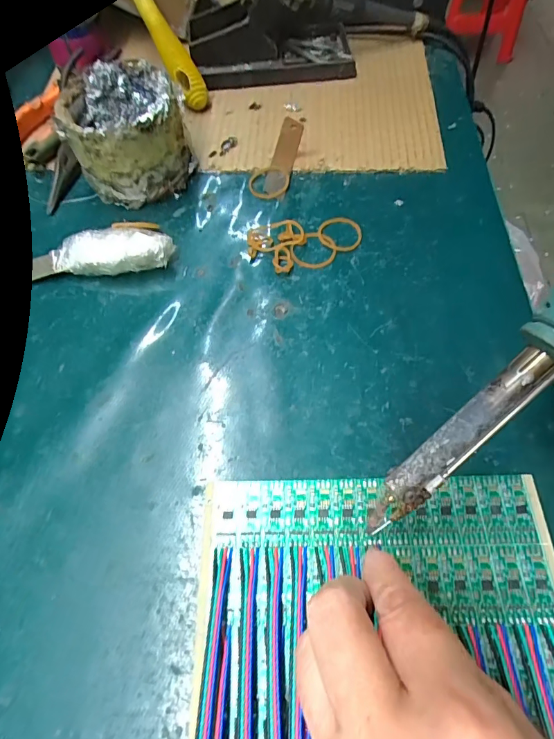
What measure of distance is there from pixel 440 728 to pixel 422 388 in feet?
0.53

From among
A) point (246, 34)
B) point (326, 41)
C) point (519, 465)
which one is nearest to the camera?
point (519, 465)

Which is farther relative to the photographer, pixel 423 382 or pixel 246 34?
pixel 246 34

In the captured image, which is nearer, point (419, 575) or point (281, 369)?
point (419, 575)

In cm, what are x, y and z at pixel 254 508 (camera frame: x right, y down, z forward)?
(-1.1, 7.0, 21.5)

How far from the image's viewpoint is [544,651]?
18.0 cm

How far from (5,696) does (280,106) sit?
17.08 inches

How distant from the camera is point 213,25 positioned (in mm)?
379

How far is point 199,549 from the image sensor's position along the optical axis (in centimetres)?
20.7

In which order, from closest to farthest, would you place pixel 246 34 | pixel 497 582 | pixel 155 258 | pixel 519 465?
pixel 497 582 < pixel 519 465 < pixel 155 258 < pixel 246 34

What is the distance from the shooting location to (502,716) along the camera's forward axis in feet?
0.37

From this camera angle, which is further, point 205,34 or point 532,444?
point 205,34

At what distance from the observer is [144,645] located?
0.622ft

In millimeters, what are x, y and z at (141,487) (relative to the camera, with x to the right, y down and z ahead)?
(-72, 62, 224)

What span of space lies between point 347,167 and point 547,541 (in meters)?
0.28

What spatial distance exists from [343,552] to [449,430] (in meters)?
0.08

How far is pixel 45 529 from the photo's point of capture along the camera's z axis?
0.21m

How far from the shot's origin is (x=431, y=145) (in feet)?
1.12

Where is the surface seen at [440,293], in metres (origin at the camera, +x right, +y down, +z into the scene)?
(0.107, -0.050, 0.278)

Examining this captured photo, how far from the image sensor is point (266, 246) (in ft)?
0.98

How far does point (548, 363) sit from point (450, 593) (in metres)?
0.11

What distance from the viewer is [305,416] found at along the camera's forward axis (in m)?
0.24

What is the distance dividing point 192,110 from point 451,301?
0.28 meters
